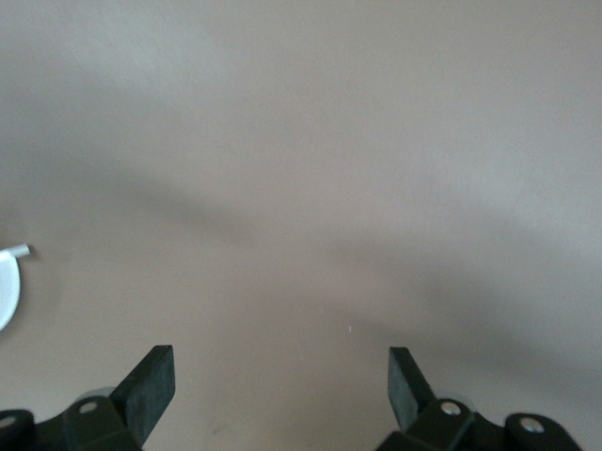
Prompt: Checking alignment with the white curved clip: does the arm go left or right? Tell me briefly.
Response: Left, as far as I can tell.

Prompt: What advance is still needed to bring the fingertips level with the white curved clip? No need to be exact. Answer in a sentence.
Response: The white curved clip is 7 inches ahead.

